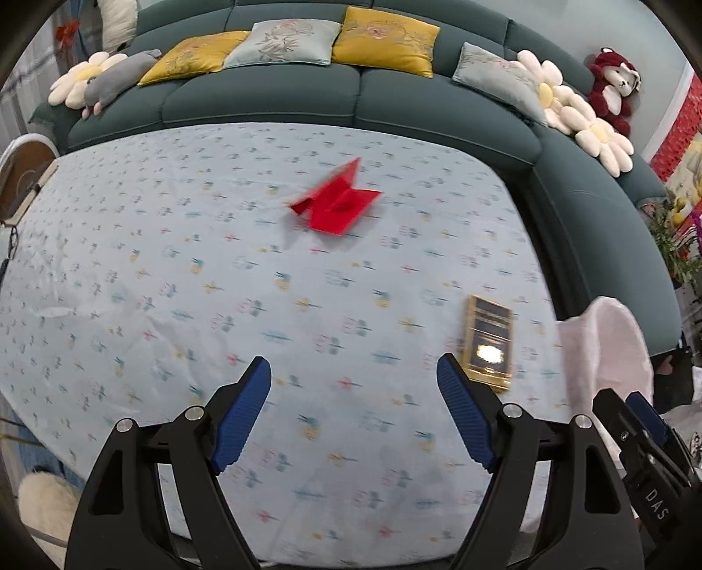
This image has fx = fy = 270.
Q1. Seen from the camera, which is farther off, point x=311, y=139 or point x=196, y=218?
A1. point x=311, y=139

Q2. Point x=472, y=316 farther than point x=357, y=448 by? [m] Number only.
A2. 0.060

Q3. Could you check which is nearer to the camera, point x=283, y=302 or point x=532, y=278?
A3. point x=283, y=302

Q4. Checking: how far is point x=271, y=144 from my camera right now? [m] Number only.
A4. 0.372

Q5. Estimate the distance that separates point x=271, y=144 and point x=357, y=448. [m] Number only.
A5. 0.417

